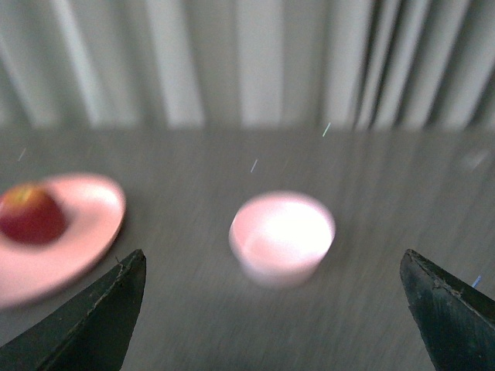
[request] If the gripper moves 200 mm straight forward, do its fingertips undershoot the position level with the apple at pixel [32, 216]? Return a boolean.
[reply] True
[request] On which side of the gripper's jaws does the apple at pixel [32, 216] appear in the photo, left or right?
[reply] Left.
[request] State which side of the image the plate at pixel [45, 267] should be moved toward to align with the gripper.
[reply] Right.
